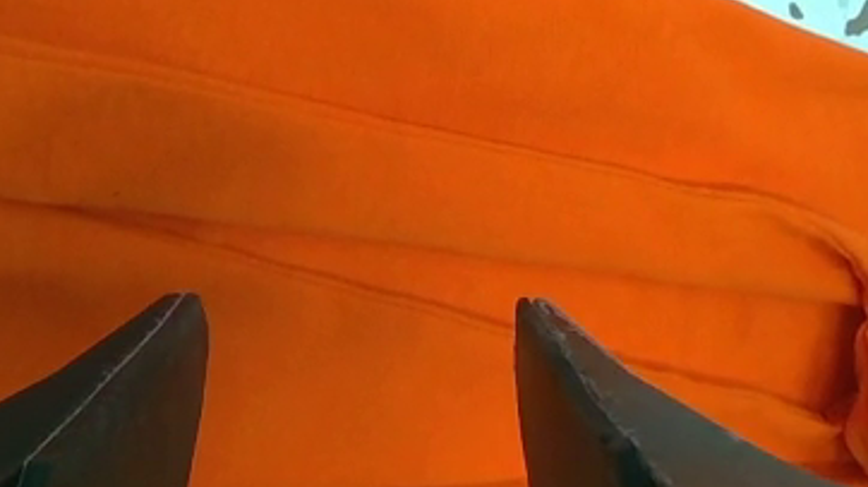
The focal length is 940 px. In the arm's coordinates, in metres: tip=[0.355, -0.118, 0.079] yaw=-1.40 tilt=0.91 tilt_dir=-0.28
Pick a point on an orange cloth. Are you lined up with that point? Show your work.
Orange cloth: pixel (22, 39)
Going straight down, the gripper lands at: (218, 258)
Error right in the image ≈ -0.041 m
Error up in the image ≈ 0.047 m
Image right, in the arm's axes = (cos(yaw), sin(yaw)) = (cos(-1.40), sin(-1.40)) = (0.170, -0.985)
Image up, in the arm's axes = (-sin(yaw), cos(yaw)) = (0.985, 0.170)
Move = error right × image right + error up × image up = -0.041 × (0.170, -0.985) + 0.047 × (0.985, 0.170) = (0.039, 0.048) m
New position = tip + move = (0.355, -0.118) + (0.039, 0.048) = (0.394, -0.070) m
Length of the move = √(0.039² + 0.048²) = 0.062 m
Lined up (within 0.02 m)? 0.062 ≥ 0.02, so no
